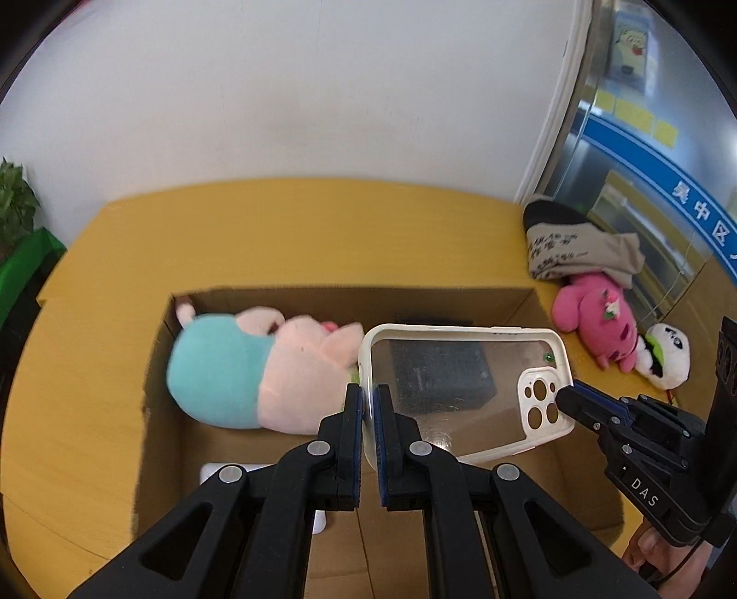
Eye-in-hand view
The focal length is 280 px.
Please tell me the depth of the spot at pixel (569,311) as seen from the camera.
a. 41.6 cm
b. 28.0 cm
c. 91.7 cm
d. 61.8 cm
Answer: a
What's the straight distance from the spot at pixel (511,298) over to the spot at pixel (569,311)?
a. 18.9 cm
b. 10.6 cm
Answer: a
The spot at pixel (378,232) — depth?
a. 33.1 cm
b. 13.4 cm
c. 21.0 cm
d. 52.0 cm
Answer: d
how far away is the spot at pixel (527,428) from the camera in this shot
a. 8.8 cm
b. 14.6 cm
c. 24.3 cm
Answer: b
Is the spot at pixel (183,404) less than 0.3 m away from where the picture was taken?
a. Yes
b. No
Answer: a
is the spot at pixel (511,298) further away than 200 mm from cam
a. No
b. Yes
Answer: b
